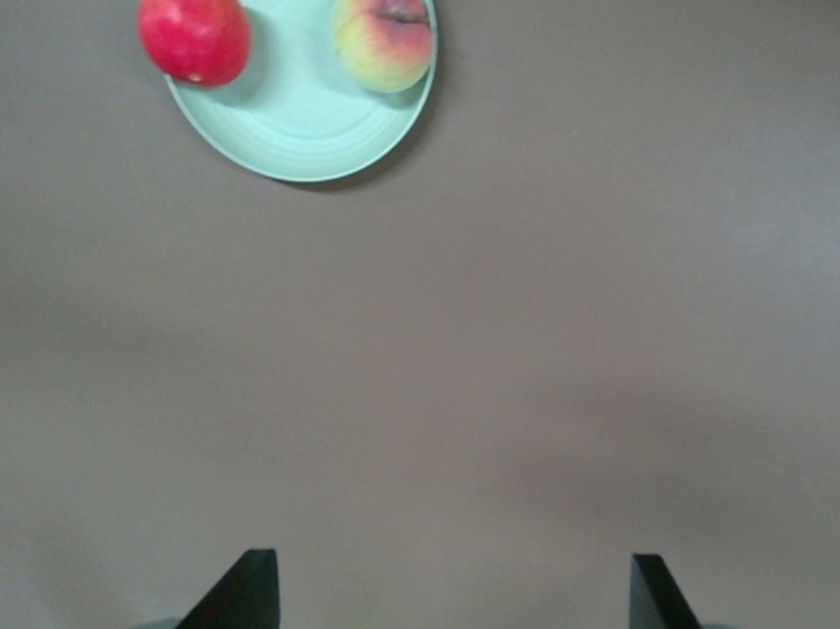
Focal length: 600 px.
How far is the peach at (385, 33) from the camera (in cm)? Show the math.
Actual size ≈ 7.5 cm
Edge pixels: (335, 37), (430, 31)
Size in the image = sqrt((430 - 335)^2 + (37 - 31)^2) = 95 px
Depth = focal length * actual size / size in the image = 600 * 7.5 / 95 = 47.4 cm
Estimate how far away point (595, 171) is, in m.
0.539
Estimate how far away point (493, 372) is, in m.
0.584
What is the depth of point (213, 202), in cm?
54.1
